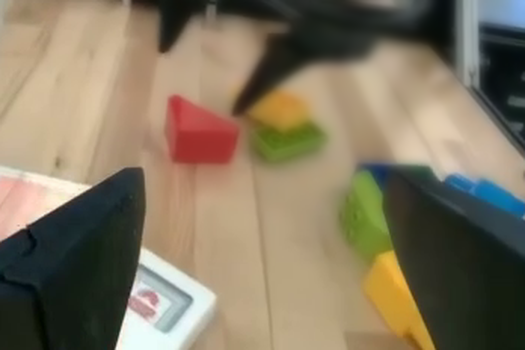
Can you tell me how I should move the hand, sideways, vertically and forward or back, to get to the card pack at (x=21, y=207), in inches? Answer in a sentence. Measured from the fingertips in the gripper frame, the card pack at (x=21, y=207) lies 5.3 in to the left, 4.1 in down and 6.2 in forward.
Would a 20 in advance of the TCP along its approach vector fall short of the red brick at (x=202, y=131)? Nope.
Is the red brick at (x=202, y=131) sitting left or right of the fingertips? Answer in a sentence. Relative to the gripper, the red brick at (x=202, y=131) is on the left.
